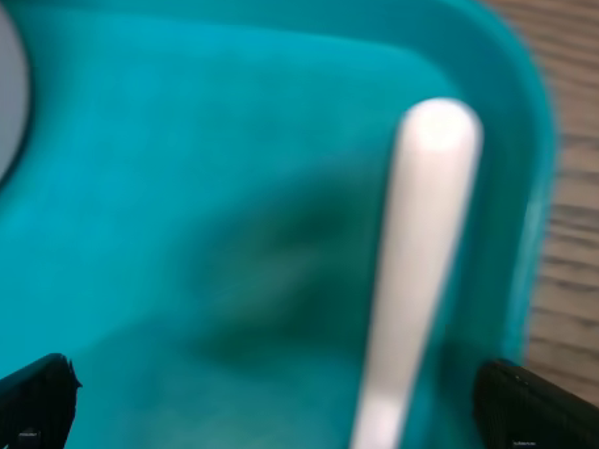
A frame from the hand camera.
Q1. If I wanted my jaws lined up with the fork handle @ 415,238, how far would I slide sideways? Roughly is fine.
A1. It comes to 4 centimetres right.

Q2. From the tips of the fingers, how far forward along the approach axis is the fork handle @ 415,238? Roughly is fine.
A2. Estimated 3 centimetres.

